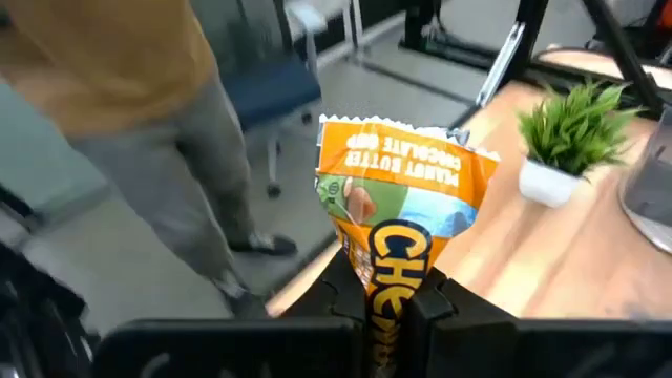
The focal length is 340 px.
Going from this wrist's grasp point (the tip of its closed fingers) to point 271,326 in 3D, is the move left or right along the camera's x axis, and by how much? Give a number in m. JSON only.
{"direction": "left", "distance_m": 0.017}

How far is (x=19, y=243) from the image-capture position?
1.724 m

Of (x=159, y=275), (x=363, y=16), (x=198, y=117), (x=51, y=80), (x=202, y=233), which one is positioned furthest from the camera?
(x=363, y=16)

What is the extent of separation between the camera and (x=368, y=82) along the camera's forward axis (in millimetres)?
2428

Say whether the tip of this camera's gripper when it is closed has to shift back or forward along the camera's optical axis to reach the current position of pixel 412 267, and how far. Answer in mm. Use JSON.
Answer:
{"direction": "back", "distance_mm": 37}

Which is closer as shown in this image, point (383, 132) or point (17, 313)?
point (383, 132)

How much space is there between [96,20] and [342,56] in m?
2.455

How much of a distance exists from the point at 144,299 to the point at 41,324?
1.119 meters

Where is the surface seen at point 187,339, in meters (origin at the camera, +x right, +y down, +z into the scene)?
(-0.015, 0.015, 0.035)

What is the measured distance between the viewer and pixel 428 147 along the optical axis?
0.073m

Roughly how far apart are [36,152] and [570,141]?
217.8cm

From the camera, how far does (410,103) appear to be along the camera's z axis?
216.7cm

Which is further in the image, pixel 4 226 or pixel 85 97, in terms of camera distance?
pixel 4 226

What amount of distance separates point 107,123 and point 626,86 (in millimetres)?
947

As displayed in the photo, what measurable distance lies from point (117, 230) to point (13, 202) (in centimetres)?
53.4

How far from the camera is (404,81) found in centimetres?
237.7

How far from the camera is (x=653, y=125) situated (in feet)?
1.781

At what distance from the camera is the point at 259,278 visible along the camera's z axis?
4.527ft

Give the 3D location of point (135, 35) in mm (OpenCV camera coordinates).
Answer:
(-355, -274, 590)

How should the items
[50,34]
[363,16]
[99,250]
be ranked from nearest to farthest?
[50,34] → [99,250] → [363,16]

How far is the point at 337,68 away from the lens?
263.1 centimetres

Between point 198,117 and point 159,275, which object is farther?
point 159,275

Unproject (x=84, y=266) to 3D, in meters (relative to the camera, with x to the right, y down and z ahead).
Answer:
(-1.189, 0.349, 1.575)

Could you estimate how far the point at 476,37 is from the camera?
764 millimetres

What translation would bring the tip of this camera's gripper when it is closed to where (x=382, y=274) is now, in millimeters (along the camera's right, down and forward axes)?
(-1, -1, -36)

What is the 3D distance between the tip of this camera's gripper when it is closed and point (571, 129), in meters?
0.383

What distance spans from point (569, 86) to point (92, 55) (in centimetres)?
84.2
